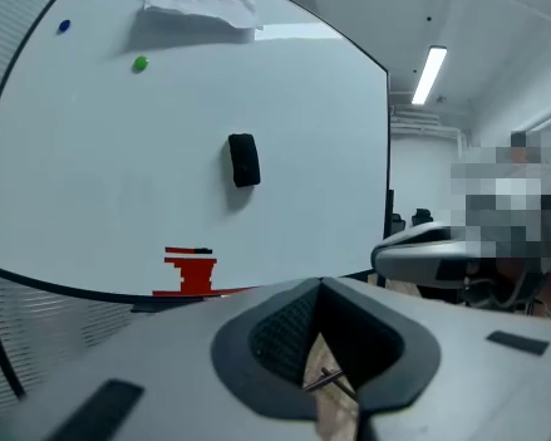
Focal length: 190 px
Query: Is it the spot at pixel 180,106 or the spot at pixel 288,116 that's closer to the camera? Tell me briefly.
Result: Should be the spot at pixel 180,106.
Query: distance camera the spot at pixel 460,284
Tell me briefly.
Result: It's roughly 112 mm from the lens.
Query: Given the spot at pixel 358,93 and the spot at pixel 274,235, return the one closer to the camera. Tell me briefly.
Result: That's the spot at pixel 274,235.
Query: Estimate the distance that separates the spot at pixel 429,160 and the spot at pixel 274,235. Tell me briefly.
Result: Around 3575 mm.
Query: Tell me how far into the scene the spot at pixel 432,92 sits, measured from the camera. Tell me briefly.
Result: Roughly 1965 mm.
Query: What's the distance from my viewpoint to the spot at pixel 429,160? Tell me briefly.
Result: 2522 mm.
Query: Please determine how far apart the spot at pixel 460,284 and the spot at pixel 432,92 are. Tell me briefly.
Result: Around 3667 mm.
